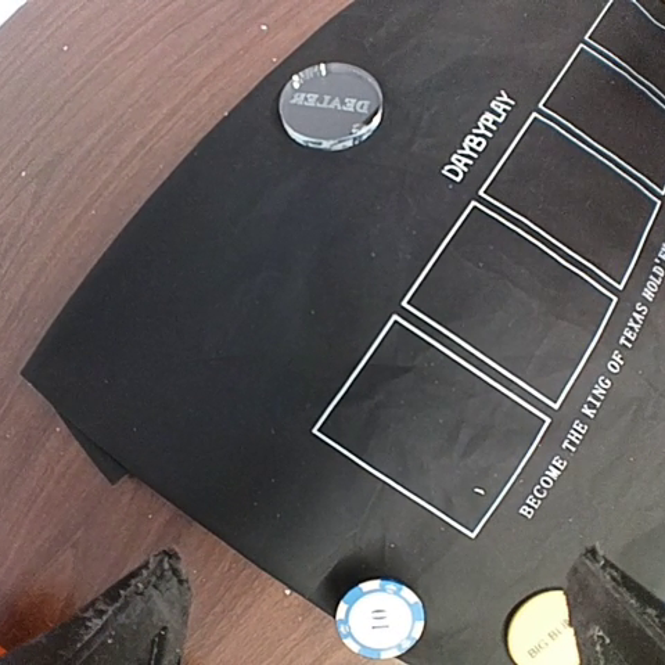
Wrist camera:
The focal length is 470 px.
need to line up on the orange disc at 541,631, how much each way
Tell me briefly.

Shift 8.5 centimetres to the right and 13.0 centimetres down.

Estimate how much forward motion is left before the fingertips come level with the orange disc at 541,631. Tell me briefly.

5.8 centimetres ahead.

